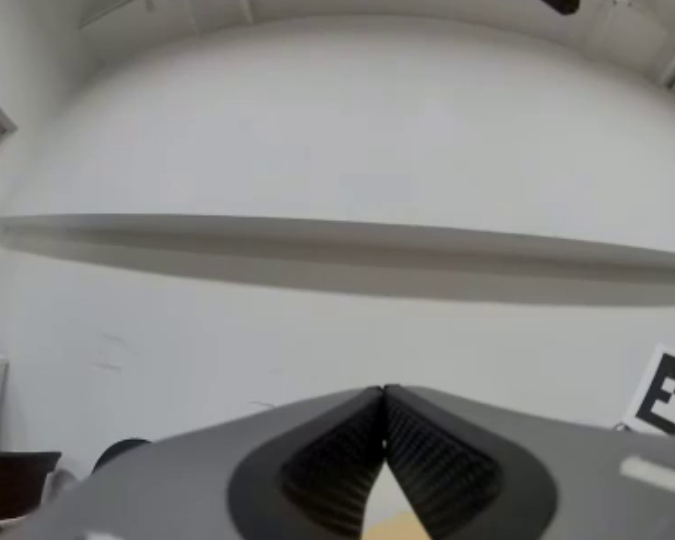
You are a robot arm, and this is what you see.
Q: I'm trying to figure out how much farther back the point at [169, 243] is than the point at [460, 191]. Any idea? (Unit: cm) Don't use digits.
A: twenty-five centimetres
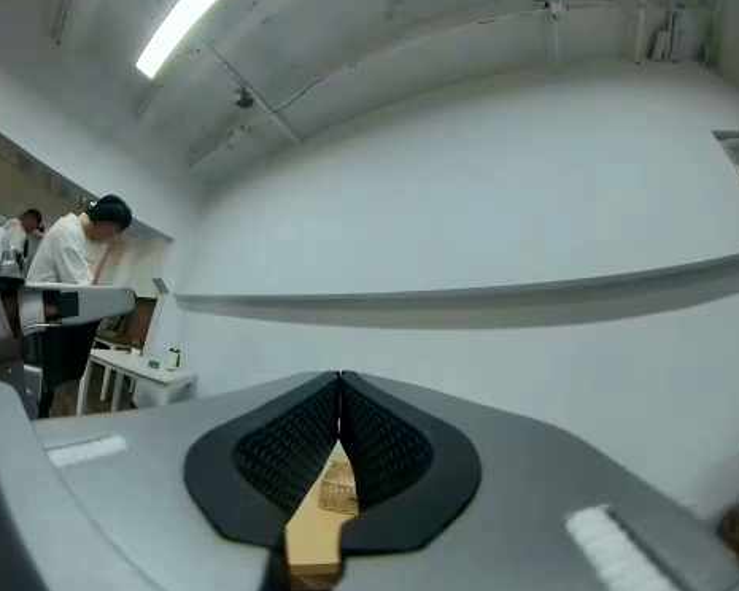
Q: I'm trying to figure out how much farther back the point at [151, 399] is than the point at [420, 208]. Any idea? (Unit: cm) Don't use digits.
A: seventy centimetres
